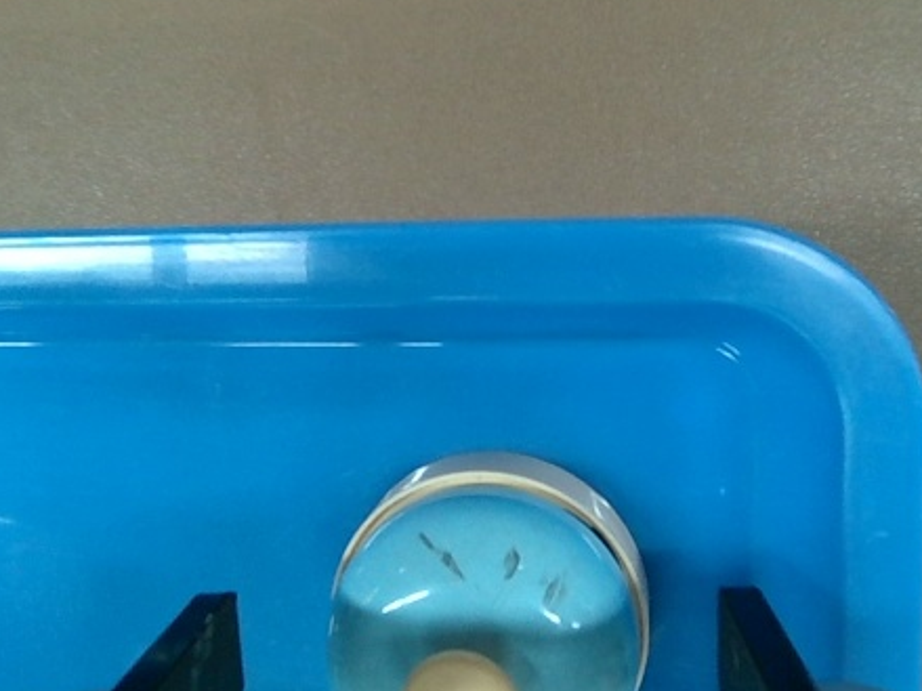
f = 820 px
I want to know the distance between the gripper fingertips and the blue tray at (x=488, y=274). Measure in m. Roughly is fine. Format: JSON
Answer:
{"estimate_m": 0.07}
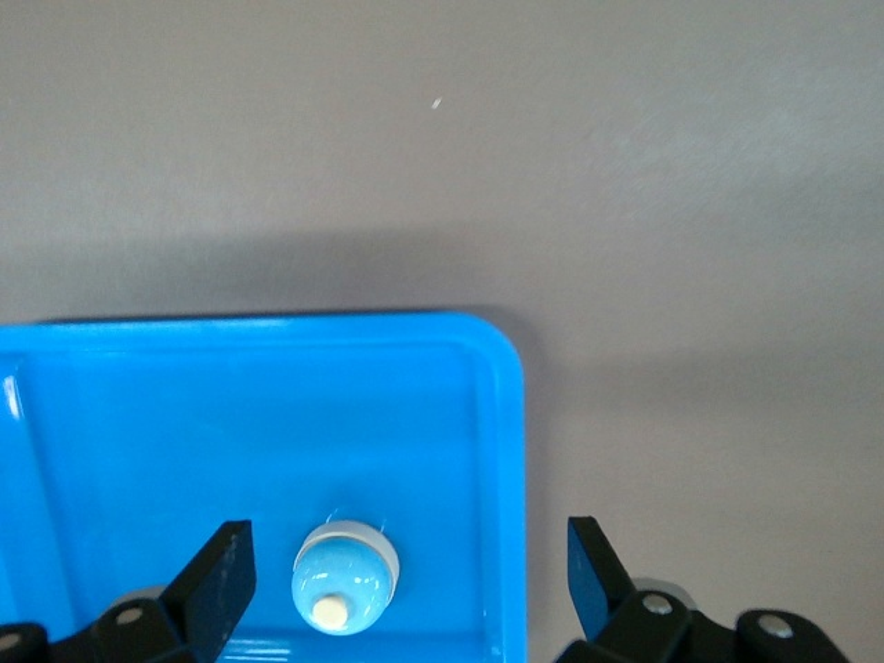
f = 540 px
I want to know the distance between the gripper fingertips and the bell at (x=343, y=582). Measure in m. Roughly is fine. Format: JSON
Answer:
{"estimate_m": 0.16}
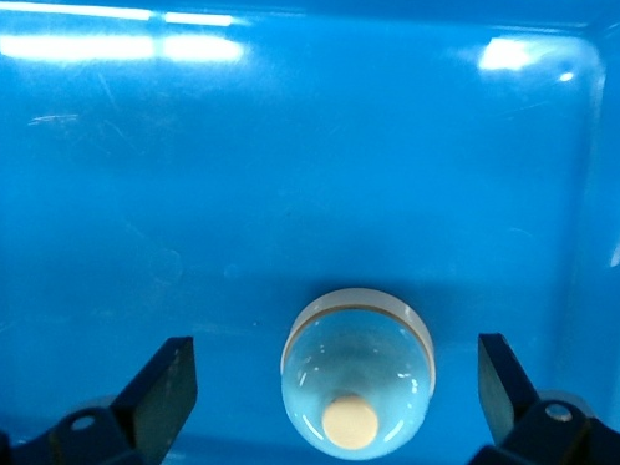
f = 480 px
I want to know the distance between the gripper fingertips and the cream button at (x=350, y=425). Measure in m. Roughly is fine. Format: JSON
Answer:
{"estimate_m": 0.03}
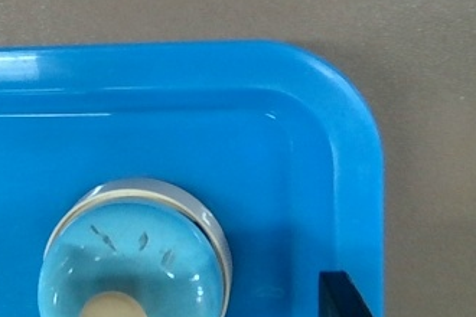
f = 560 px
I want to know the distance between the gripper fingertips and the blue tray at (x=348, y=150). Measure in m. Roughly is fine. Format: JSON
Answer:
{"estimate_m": 0.07}
